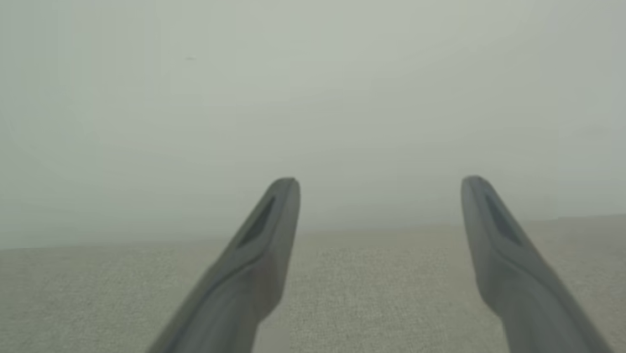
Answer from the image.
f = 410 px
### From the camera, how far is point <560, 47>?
56.4 cm

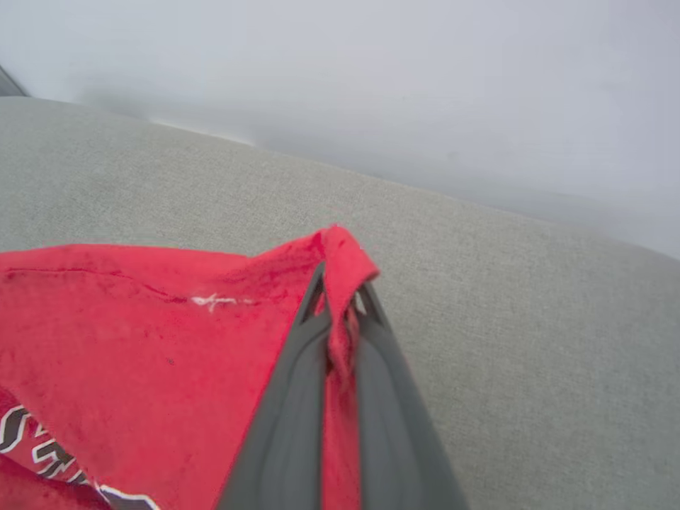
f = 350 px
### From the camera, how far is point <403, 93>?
46.3 cm

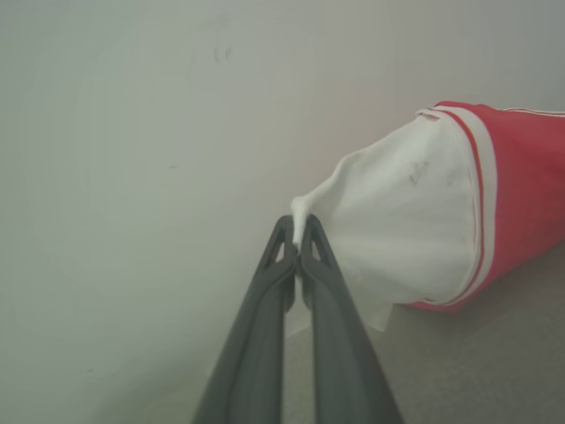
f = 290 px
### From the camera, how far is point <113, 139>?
27.6 cm

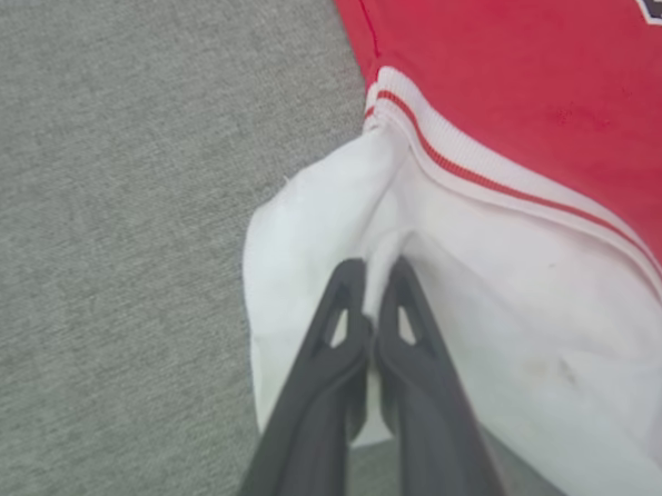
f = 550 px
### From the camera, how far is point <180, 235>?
15.3 cm

